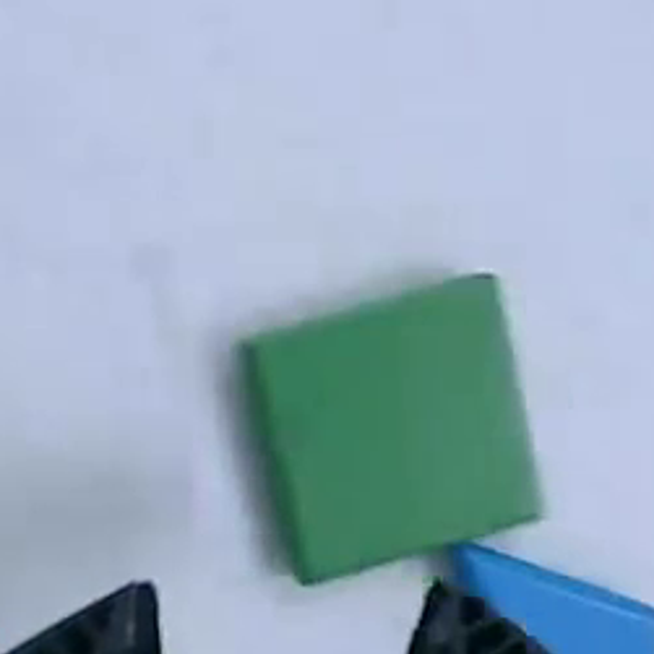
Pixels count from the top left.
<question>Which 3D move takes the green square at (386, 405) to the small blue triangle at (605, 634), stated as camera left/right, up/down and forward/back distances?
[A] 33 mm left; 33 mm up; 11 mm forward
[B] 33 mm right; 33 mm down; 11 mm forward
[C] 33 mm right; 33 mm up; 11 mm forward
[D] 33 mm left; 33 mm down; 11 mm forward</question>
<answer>B</answer>
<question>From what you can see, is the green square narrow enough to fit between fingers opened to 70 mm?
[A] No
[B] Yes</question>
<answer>B</answer>
